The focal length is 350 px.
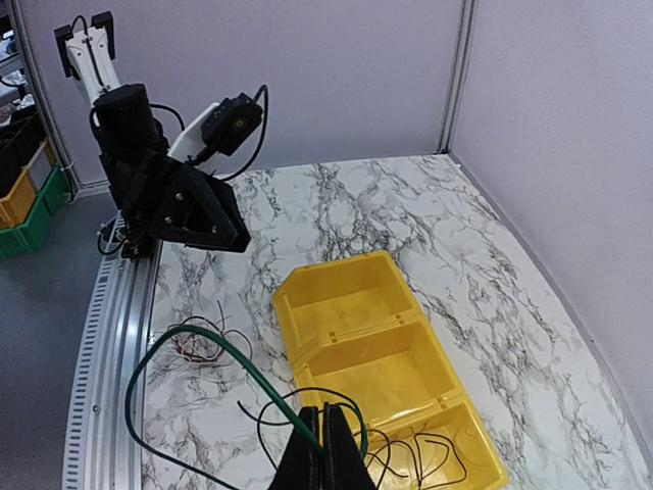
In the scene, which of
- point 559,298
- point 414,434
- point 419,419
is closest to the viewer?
point 419,419

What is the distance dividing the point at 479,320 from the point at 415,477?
270mm

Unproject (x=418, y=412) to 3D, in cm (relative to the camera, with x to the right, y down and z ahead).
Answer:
(10.8, 18.3, 33.8)

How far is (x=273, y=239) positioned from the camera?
0.650m

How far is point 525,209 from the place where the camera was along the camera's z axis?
65.2 centimetres

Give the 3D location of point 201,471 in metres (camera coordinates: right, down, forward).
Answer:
(-0.142, 0.279, 0.352)

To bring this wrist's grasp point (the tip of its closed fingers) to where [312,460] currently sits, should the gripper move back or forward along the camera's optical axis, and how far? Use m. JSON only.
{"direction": "back", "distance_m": 0.026}

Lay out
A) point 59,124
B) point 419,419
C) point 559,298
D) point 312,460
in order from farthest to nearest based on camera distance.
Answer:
point 59,124, point 559,298, point 419,419, point 312,460

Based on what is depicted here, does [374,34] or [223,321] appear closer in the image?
[223,321]

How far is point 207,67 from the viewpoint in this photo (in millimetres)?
695

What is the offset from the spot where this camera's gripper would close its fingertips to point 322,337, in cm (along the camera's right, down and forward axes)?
(0.5, 6.2, 31.8)

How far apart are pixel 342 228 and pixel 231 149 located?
1.284 ft

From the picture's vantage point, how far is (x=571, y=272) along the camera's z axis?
533mm

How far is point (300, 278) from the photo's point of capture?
494mm

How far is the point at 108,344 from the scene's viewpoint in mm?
474

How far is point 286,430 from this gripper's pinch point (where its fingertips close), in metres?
0.359

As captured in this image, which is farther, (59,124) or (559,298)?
(59,124)

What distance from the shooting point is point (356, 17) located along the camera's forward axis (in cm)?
67.7

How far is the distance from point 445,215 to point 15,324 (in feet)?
2.923

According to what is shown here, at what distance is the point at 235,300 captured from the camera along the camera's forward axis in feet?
1.793

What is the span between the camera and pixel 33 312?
50.5 cm

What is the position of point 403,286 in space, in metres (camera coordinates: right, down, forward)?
(0.116, 0.060, 0.467)

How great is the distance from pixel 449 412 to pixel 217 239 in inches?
12.37

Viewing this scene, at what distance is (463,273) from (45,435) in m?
0.735

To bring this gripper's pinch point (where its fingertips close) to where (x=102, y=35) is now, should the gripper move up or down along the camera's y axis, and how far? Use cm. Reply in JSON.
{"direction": "up", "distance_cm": 34.2}

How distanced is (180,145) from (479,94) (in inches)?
29.07

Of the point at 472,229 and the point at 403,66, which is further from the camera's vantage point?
the point at 403,66
